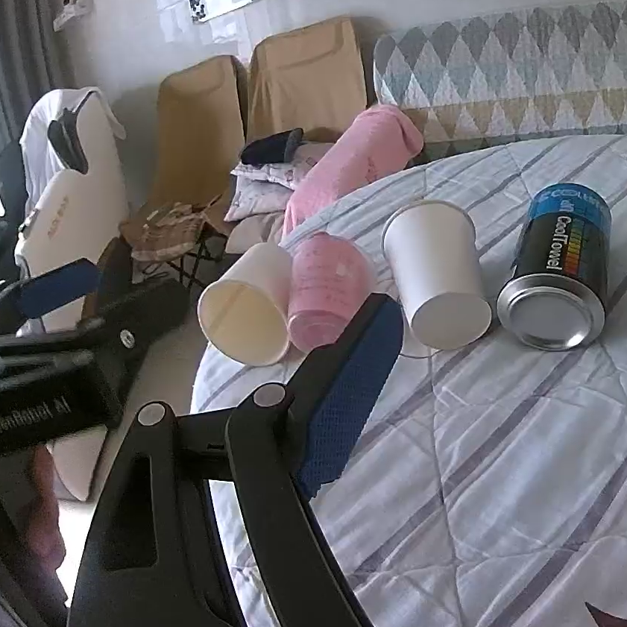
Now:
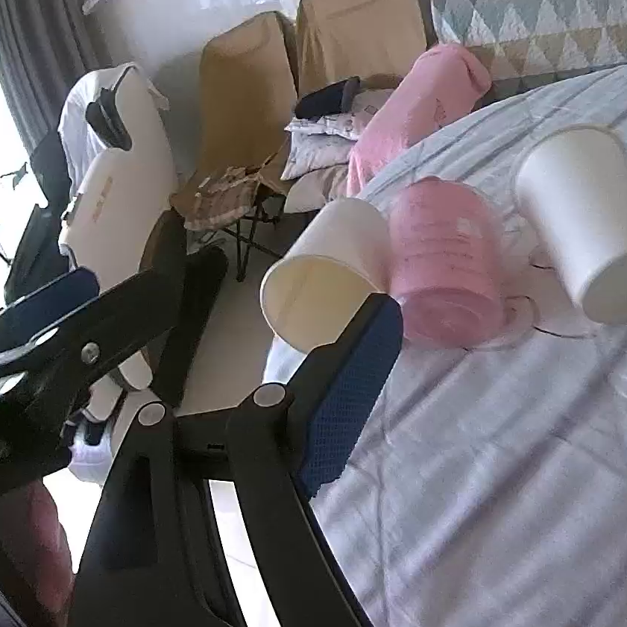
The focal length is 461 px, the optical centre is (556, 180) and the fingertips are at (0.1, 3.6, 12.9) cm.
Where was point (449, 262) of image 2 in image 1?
[327, 294]
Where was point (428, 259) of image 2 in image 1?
[313, 291]
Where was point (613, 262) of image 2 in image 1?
[425, 303]
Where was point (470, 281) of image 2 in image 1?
[340, 309]
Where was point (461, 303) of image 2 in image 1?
[334, 323]
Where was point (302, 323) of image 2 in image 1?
[232, 335]
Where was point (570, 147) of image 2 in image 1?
[421, 217]
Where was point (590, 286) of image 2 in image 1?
[413, 319]
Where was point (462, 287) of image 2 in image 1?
[335, 312]
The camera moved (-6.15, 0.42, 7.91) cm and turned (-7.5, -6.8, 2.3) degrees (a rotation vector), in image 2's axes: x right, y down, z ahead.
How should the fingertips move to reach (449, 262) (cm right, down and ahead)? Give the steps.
Same point in image 1: (327, 294)
Lens distortion: too large to triangulate
Estimated depth ≈ 20.0 cm
Right of the camera ≈ -4.8 cm
Down from the camera ≈ 3.7 cm
Offset = (right, down, depth) - fingertips = (-4.8, 3.7, 20.0) - (0.1, 3.6, 12.9) = (-4.9, 0.1, 7.1) cm
Is that point where the fingertips would close? no
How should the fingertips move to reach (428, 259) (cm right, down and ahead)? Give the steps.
Same point in image 1: (313, 291)
Lens distortion: too large to triangulate
Estimated depth ≈ 20.1 cm
Right of the camera ≈ -5.8 cm
Down from the camera ≈ 3.6 cm
Offset = (right, down, depth) - fingertips = (-5.8, 3.6, 20.1) - (0.1, 3.6, 12.9) = (-5.9, 0.0, 7.2) cm
Is that point where the fingertips would close? no
